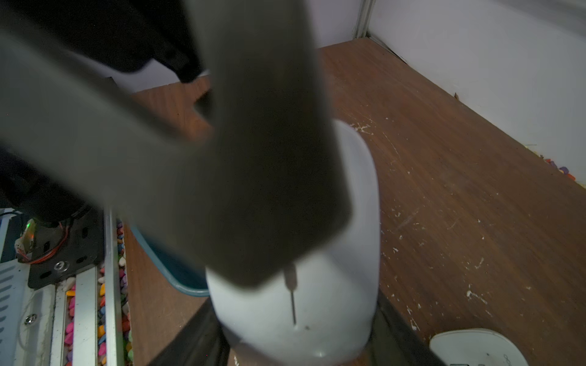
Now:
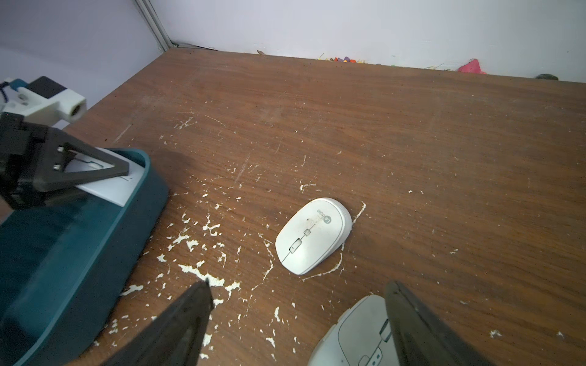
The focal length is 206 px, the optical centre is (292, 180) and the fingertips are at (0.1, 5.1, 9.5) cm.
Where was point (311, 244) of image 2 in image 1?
out of view
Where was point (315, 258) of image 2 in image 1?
out of view
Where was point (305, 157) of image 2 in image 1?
[482, 260]
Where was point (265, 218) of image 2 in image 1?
[419, 296]
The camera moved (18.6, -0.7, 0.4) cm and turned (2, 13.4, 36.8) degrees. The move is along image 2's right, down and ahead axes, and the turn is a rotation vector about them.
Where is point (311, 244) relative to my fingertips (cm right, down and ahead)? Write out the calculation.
Match in image 1: out of view, so can't triangulate
Estimated depth ≈ 23.1 cm
Right of the camera ≈ 2.1 cm
Down from the camera ≈ 6.8 cm
Offset = (right, down, depth) - fingertips = (2.1, 6.8, 23.1) - (0.1, 5.1, 9.5) = (2.0, 1.7, 13.6) cm
If I closed now, would that point be between the fingertips? no
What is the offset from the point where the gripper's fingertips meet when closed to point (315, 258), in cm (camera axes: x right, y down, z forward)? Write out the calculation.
Match in image 1: out of view, so can't triangulate
Estimated depth ≈ 22.2 cm
Right of the camera ≈ 2.5 cm
Down from the camera ≈ 7.9 cm
Offset = (right, down, depth) - fingertips = (2.5, 7.9, 22.2) - (0.1, 5.1, 9.5) = (2.4, 2.8, 12.7) cm
If I closed now, would that point be between the fingertips? no
